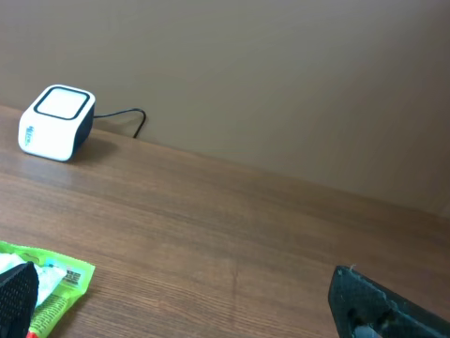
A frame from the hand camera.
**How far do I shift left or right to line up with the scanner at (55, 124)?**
Left 19.9 centimeters.

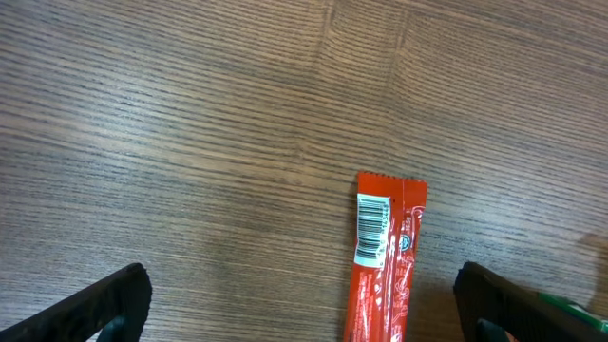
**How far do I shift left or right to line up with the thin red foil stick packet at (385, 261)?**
Right 3.8 centimeters.

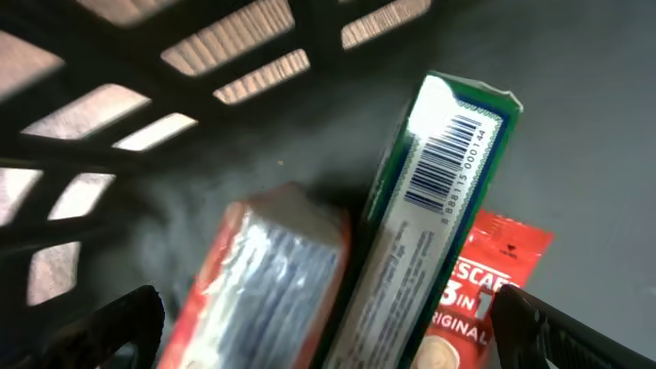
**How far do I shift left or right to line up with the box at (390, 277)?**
Right 1.6 centimeters.

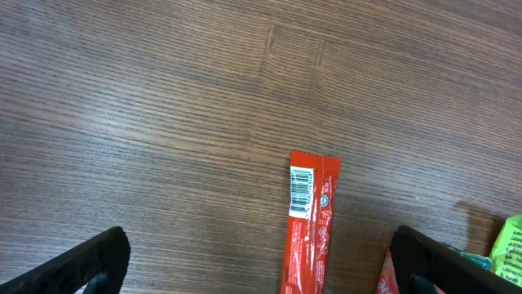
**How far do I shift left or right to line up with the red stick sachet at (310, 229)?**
Right 3.3 centimeters.

